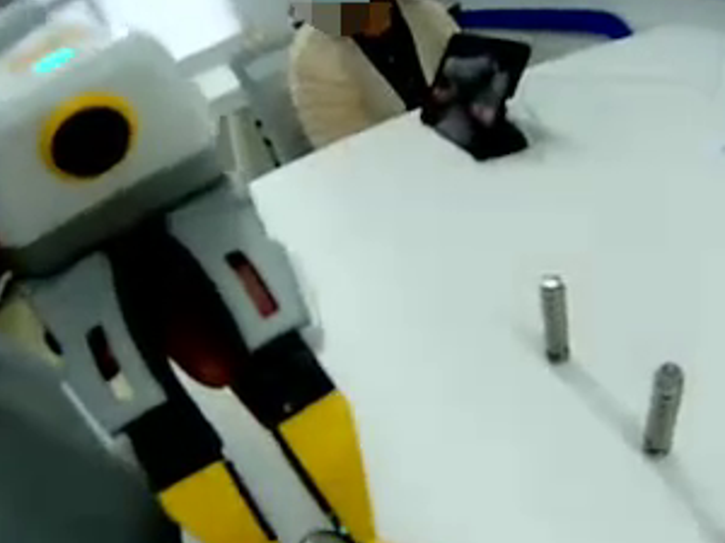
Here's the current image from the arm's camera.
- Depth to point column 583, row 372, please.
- It's roughly 27.9 centimetres from the lens.
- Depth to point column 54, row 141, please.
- It's roughly 10.7 centimetres from the lens.
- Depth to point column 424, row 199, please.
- It's roughly 52.9 centimetres from the lens.
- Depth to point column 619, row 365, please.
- It's roughly 27.4 centimetres from the lens.
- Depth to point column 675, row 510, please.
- It's roughly 18.8 centimetres from the lens.
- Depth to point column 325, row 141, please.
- It's roughly 98.7 centimetres from the lens.
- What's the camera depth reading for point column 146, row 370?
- It's about 13.3 centimetres away.
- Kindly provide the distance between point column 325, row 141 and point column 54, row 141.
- Looks like 90.9 centimetres.
